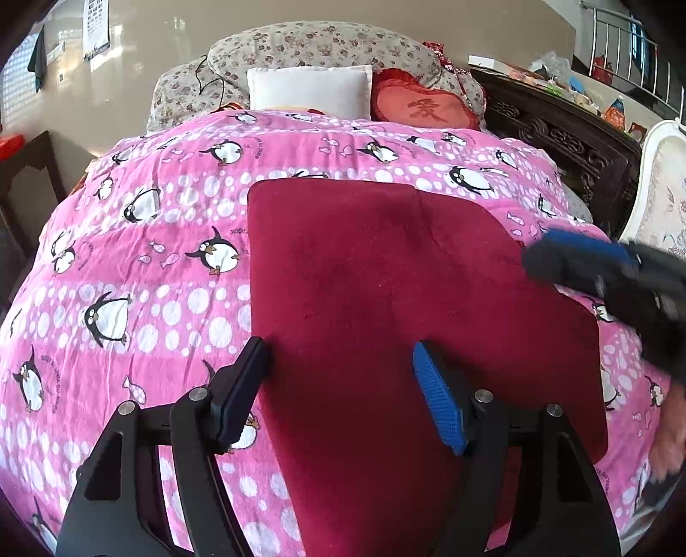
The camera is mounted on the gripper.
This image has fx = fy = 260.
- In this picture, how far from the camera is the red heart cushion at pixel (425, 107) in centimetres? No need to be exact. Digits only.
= 71
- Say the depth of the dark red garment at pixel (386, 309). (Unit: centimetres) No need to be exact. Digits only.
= 12
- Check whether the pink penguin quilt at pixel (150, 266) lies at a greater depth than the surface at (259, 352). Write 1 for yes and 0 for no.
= 1
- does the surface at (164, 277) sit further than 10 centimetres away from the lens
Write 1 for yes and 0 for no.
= 1
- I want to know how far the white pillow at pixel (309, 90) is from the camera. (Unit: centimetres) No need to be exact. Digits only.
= 64
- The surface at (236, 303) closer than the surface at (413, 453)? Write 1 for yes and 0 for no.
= 0
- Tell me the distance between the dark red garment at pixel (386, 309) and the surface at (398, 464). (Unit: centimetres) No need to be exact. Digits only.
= 7
